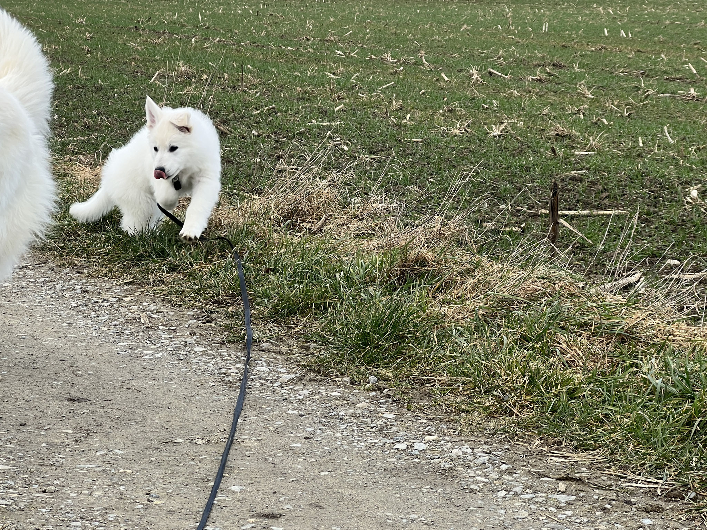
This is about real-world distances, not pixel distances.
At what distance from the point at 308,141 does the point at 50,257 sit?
3824 mm

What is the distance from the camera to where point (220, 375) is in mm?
4102

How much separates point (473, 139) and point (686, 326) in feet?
17.2

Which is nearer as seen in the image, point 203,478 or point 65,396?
point 203,478

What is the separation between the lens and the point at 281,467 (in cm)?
324

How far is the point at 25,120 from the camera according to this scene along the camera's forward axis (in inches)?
145

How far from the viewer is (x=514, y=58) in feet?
50.2

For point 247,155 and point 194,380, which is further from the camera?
point 247,155

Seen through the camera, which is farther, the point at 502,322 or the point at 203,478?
the point at 502,322

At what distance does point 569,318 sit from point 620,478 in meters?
1.33

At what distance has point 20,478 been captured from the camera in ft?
9.91

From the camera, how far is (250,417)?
12.1 feet

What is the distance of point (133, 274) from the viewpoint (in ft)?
17.6

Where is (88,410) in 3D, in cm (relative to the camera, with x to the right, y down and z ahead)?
(-133, 73, 363)

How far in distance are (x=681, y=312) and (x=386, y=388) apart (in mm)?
2261

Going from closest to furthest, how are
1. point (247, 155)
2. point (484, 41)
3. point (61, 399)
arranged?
point (61, 399), point (247, 155), point (484, 41)

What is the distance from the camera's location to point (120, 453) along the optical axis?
10.7 feet

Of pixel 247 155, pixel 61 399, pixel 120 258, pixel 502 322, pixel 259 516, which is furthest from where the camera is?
pixel 247 155

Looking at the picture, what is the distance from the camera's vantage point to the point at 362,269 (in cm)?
500

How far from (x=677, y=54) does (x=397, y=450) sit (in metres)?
15.8

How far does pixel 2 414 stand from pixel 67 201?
11.0ft

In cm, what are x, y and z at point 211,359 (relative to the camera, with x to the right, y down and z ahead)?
(-85, 56, 429)

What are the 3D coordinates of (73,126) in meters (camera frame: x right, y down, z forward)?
(-3.54, -1.75, 9.11)
